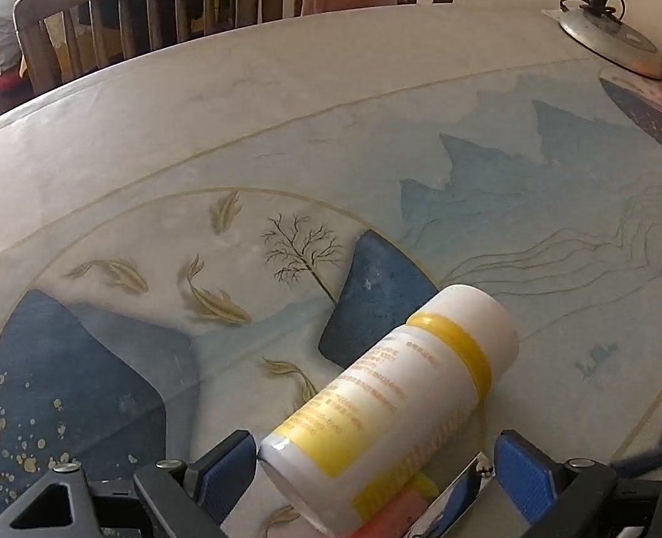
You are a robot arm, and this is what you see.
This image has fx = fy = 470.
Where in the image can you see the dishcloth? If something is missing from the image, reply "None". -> None
I need to know which is nearer the camera, the surface at column 251, row 351 or the surface at column 597, row 46. -> surface at column 251, row 351
Range to the bottle near column 400, row 410? Measure in millimeters. A rough figure will do. If something is missing from the image, reply "None". -> 148
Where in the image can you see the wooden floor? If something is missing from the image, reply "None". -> None
